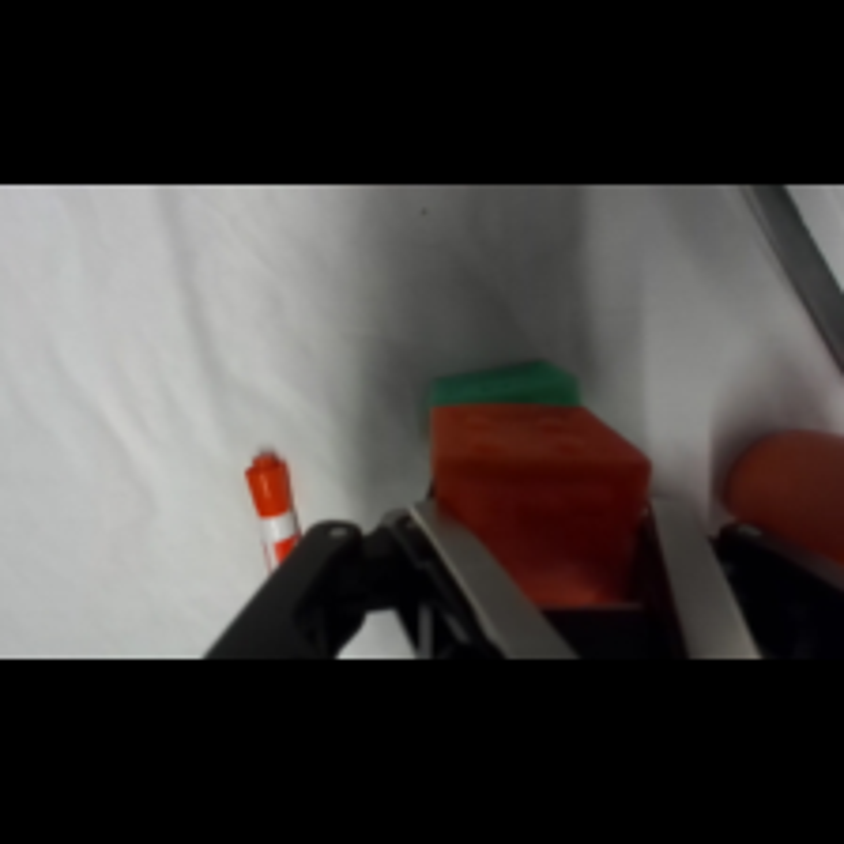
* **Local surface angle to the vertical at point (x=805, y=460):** 6 deg
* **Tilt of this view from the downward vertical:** 13 deg
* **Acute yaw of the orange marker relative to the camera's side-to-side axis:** 81 deg
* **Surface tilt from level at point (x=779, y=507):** 83 deg
